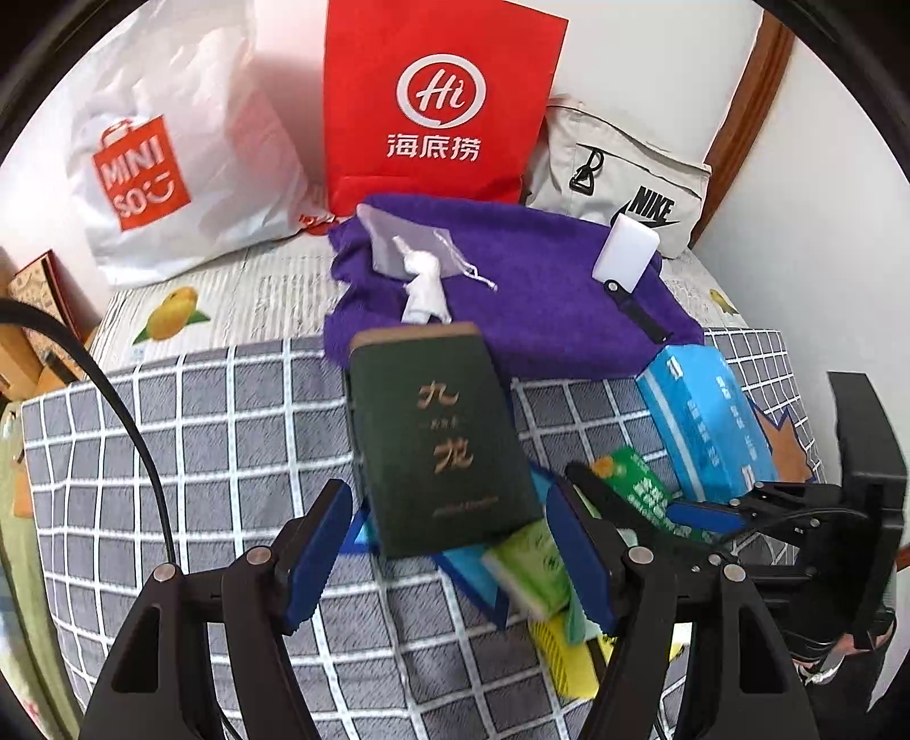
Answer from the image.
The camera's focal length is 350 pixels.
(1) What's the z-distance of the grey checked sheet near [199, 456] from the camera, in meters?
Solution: 0.187 m.
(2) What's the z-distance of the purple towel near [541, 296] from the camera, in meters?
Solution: 0.318 m.
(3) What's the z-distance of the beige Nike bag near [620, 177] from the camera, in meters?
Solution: 0.338 m.
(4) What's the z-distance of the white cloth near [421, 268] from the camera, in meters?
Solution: 0.278 m.
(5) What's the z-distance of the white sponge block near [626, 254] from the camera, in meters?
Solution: 0.317 m.
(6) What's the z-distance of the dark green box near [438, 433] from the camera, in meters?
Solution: 0.165 m.
